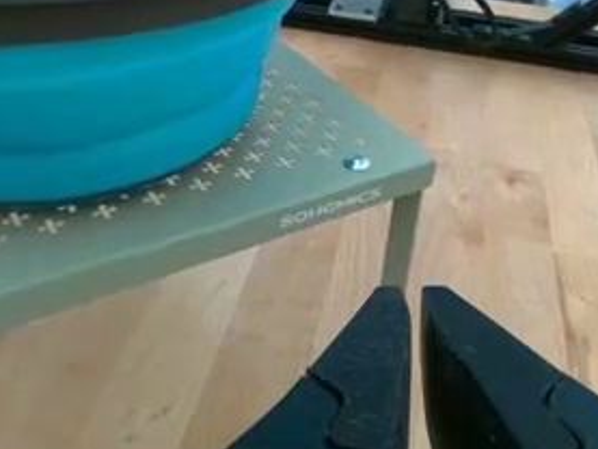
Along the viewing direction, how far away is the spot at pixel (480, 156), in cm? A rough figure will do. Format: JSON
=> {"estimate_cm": 54}
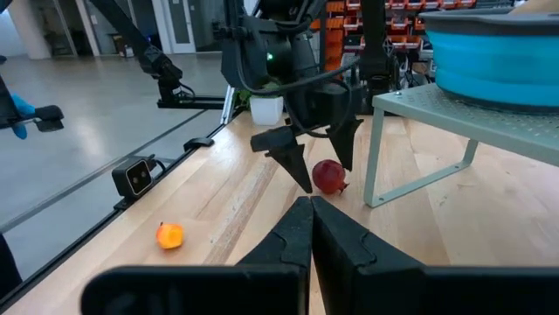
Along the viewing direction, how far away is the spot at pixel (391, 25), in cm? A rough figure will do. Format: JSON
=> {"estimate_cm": 212}
